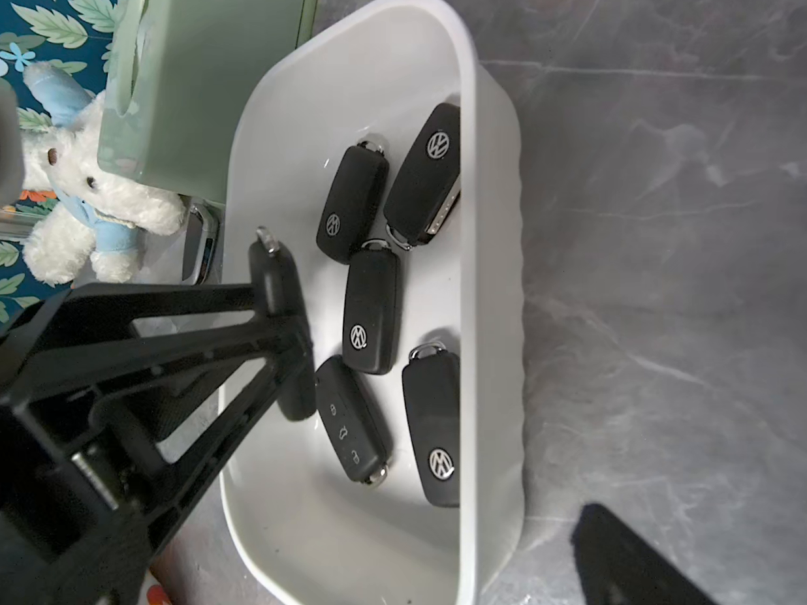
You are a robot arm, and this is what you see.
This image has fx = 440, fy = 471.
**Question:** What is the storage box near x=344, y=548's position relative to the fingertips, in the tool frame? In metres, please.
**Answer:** 0.001 m left, 0.129 m down and 0.082 m forward to get there.

